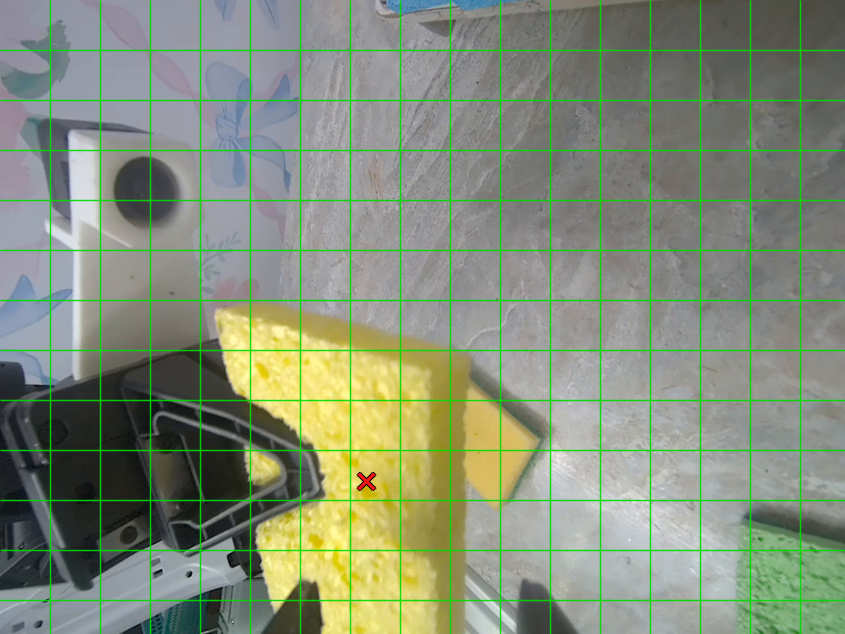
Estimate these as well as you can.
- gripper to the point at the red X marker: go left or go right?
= left
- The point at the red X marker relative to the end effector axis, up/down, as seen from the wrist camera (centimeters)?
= up: 1.1
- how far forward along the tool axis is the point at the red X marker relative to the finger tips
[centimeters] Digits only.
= 2.5
